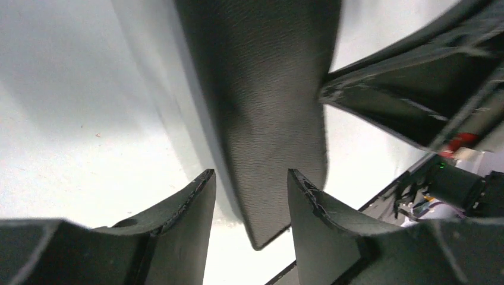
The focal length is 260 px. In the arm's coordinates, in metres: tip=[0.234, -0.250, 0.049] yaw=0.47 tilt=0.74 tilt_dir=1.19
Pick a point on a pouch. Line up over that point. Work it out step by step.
Pouch: pixel (268, 95)
Spot straight below the gripper: (229, 159)
Error right in the picture ≈ 0.028 m
Error up in the picture ≈ 0.040 m
Picture right, in the arm's axes = (cos(yaw), sin(yaw)) = (cos(0.47), sin(0.47)) = (0.892, 0.453)
Picture up, in the arm's axes = (-sin(yaw), cos(yaw)) = (-0.453, 0.892)
Move = error right * picture right + error up * picture up = 0.028 * (0.892, 0.453) + 0.040 * (-0.453, 0.892) = (0.007, 0.048) m
Goal = tip + move = (0.234, -0.250) + (0.007, 0.048) = (0.241, -0.202) m
Length of the move = sqrt(0.007^2 + 0.048^2) = 0.049 m
Already lined up (within 0.02 m)? 0.049 >= 0.02, so no
